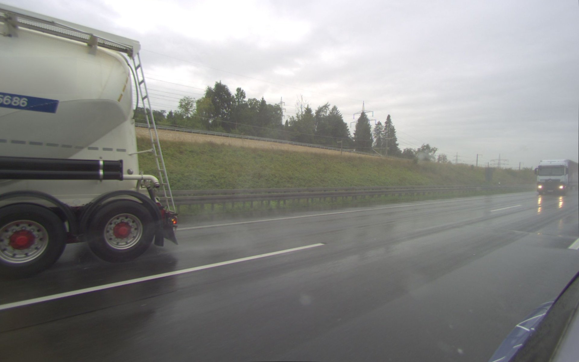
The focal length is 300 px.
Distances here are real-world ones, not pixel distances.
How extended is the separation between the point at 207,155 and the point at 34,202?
14756 millimetres

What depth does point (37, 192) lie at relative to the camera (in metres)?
4.68

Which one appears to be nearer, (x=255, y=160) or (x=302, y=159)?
(x=255, y=160)

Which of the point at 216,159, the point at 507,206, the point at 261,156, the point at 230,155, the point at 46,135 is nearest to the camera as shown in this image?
the point at 46,135

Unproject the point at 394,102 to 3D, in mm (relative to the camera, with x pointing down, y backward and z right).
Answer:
(-600, -2501, 909)

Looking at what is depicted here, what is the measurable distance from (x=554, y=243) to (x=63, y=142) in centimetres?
1010

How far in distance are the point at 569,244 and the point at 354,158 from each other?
2496cm

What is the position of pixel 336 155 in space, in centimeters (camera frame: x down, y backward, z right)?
(-214, -3026, 512)

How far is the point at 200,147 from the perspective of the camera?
20106mm

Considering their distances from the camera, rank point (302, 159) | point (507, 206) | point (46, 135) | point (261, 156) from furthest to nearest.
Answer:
point (302, 159)
point (261, 156)
point (507, 206)
point (46, 135)

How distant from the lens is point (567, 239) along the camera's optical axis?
7438 mm

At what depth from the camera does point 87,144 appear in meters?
4.97

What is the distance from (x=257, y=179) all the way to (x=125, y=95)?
1353 cm

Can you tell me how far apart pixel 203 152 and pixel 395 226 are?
14.2 m

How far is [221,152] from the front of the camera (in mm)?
20747

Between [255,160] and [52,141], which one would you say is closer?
[52,141]

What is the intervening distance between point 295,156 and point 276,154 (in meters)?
1.91

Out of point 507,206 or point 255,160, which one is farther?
point 255,160

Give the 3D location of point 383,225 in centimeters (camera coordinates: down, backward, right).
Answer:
(137, -893, 290)

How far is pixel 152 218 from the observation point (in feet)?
18.2

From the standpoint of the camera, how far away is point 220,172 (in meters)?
17.6

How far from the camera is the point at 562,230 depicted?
864 centimetres

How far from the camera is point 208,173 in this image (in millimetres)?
16736
